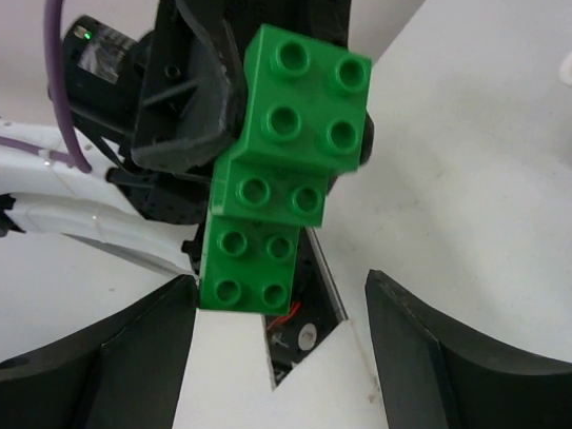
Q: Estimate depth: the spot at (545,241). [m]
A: around 0.285 metres
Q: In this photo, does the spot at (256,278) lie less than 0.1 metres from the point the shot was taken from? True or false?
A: false
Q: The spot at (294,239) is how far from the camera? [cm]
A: around 13.7 centimetres
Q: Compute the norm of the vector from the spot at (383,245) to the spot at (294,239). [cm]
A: around 30.3 centimetres
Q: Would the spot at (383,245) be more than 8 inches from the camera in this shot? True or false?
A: true
